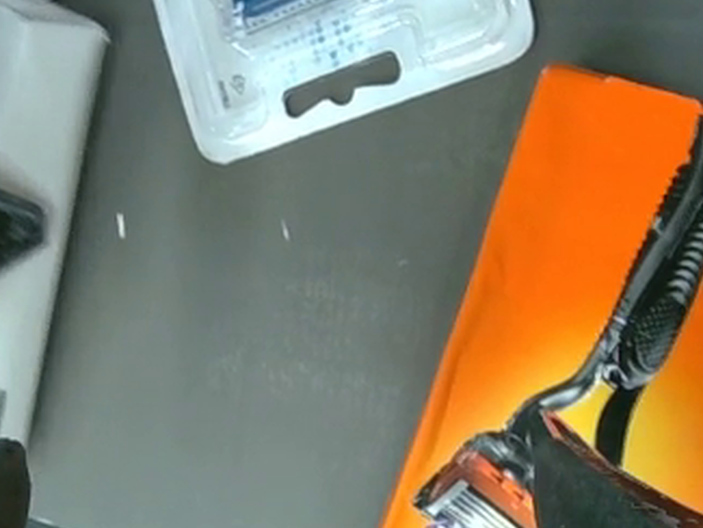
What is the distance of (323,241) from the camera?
249 millimetres

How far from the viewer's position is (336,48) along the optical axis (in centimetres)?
23.7

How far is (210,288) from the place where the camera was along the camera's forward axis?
0.879 feet

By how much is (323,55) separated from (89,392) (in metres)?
0.145

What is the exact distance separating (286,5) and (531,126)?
80 mm

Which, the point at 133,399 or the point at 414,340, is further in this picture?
the point at 133,399

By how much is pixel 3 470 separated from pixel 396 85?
14.7 centimetres

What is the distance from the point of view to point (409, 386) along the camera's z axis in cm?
24.4

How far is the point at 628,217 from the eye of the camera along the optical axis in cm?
19.3

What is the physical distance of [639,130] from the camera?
0.189m

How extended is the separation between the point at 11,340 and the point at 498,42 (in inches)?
7.04

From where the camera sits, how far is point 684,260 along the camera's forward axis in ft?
0.620

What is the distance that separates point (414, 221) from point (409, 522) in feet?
0.269

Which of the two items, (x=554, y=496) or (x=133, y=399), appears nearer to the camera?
(x=554, y=496)

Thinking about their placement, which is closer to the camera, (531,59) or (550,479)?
(550,479)

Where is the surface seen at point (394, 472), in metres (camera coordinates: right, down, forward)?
(0.013, 0.062, 0.249)

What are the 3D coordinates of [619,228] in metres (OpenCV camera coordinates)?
(0.060, -0.008, 0.194)

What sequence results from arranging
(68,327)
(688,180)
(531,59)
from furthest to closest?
1. (68,327)
2. (531,59)
3. (688,180)

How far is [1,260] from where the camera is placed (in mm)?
244

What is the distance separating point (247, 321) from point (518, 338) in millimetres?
92

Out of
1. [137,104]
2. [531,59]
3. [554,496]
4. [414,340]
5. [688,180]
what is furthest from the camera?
[137,104]

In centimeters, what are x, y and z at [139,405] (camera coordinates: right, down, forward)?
(-7.3, 4.9, 28.7)

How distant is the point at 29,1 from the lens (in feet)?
0.846
